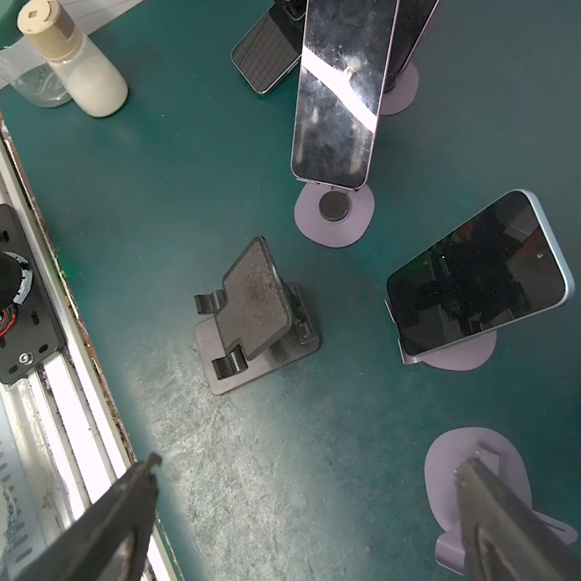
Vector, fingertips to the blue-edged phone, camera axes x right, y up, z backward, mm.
122, 48, -146
